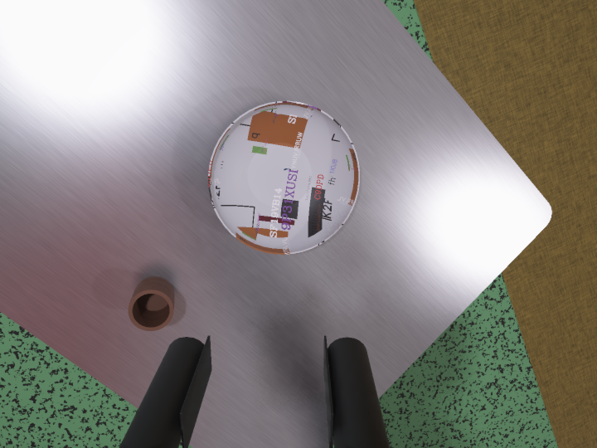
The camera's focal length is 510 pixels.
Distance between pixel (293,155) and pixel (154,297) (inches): 7.0
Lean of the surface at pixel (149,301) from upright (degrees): 90
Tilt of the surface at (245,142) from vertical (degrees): 61
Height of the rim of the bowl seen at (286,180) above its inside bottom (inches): 1.3
